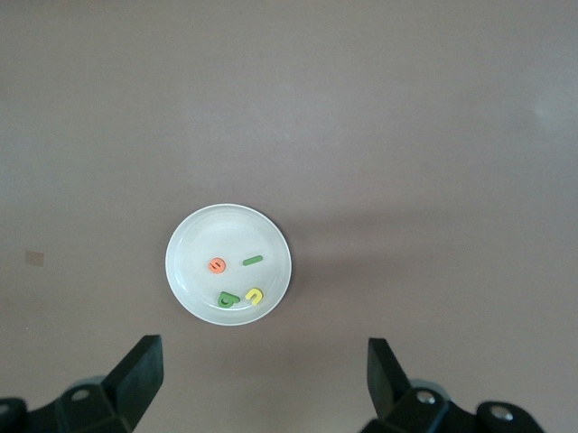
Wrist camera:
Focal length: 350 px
Between the point at (128,252) and the point at (282,178), how far is it (millimeters)?
I'd say 281 millimeters.

how far away is the point at (418,32) from the camera in this shot
Measure in millimeters.
Somewhere near 521 millimeters.

Depth to the point at (434,49), please. Measure in millimeters.
524 millimeters from the camera.

I want to know how far the point at (338,129) is from the camera. Measure in millimeters.
I'd say 542 millimeters.

Give the depth of the point at (260,232) relative to the camera. Measure in millimeters.
The depth is 562 millimeters.

I'd like the distance from the camera to the point at (434,237). Measure in millimeters.
Close to 565 millimeters.

Can you estimate how far the point at (418,32) is from the point at (260,232) (millimeters)?
Best guess: 389 millimeters.

